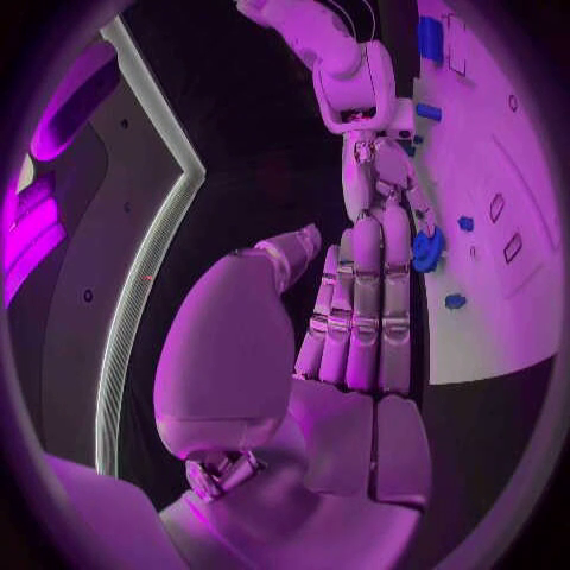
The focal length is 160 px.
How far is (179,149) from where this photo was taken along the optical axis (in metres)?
1.062

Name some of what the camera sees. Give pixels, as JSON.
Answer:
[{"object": "gear", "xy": [428, 251]}]

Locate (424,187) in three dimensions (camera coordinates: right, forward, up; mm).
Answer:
(239, 204, 138)

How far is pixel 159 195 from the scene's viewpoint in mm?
968

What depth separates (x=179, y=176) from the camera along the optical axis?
1134 mm

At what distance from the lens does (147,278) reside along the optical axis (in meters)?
0.858

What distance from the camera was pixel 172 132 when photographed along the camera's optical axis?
0.942 metres

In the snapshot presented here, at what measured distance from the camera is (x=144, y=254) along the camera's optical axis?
2.769 ft

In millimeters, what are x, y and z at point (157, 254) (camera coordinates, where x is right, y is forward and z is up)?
(-926, 937, 179)

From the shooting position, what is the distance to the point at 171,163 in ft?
3.368

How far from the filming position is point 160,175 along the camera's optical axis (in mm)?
948
